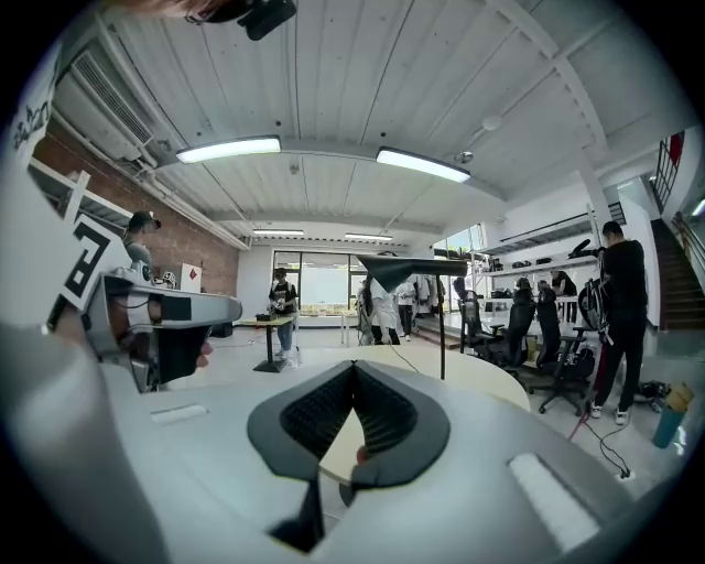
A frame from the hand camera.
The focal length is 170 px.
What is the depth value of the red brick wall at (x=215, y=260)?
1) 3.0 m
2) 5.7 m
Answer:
1) 3.0 m
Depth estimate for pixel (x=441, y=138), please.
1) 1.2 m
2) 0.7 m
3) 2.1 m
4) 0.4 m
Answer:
1) 1.2 m
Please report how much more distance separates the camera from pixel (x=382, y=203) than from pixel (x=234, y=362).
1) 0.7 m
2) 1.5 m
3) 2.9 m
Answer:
1) 0.7 m
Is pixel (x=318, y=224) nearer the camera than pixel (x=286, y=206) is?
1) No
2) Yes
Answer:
1) No
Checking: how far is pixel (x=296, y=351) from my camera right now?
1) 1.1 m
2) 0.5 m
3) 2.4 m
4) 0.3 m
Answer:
3) 2.4 m
